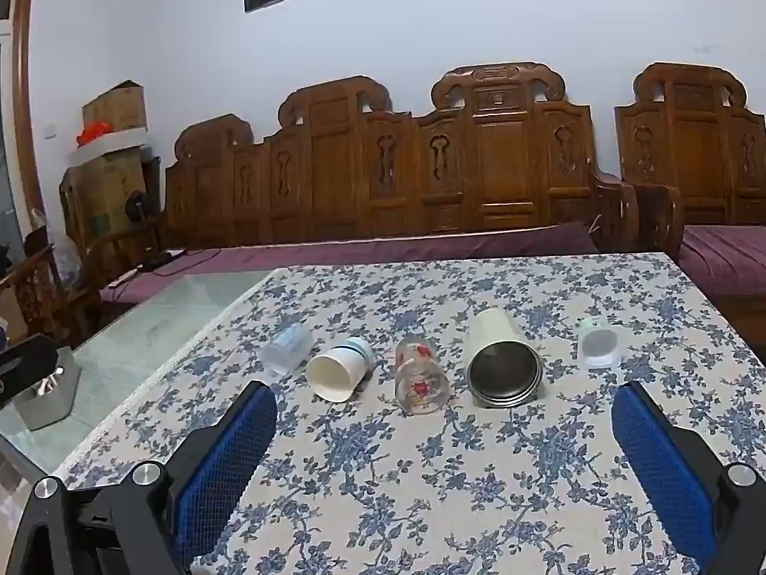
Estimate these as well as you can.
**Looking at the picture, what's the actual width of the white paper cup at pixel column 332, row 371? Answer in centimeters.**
6.1 cm

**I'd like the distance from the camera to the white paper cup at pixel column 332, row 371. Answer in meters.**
0.513 m

